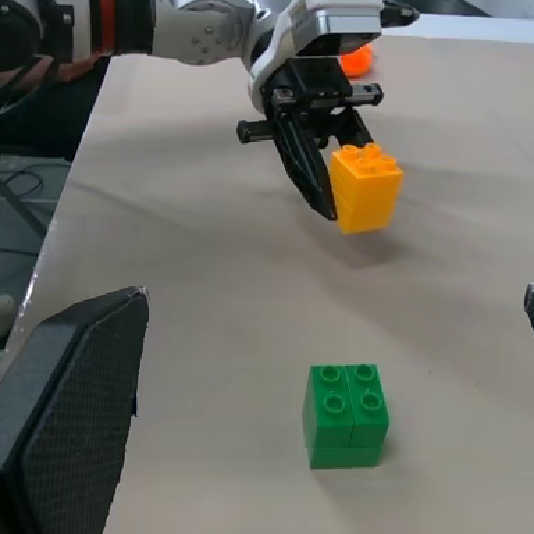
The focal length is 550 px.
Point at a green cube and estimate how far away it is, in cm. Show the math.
Pixel: (326, 408)
Endpoints: (325, 365), (328, 446)
Apparent span = √((328 − 325)² + (446 − 365)²) = 81 px
Physical span ≈ 3.3 cm
Depth = focal length × physical span ÷ apparent span = 550 × 3.3 ÷ 81 = 22.4 cm
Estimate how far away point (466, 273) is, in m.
0.356
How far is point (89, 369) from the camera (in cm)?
7.1
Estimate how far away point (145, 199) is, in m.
0.392
